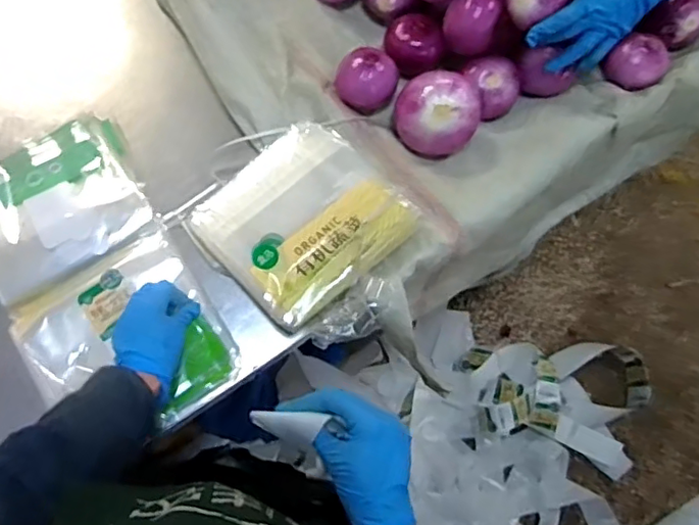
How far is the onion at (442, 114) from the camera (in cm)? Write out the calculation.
Endpoints: (392, 115), (481, 115)
Physical size ≈ 11.1 cm
Apparent size = 481 - 392 = 89 px
Focal length ≈ 590 px
Depth = focal length × physical size / apparent size = 590 × 11.1 / 89 = 73.6 cm
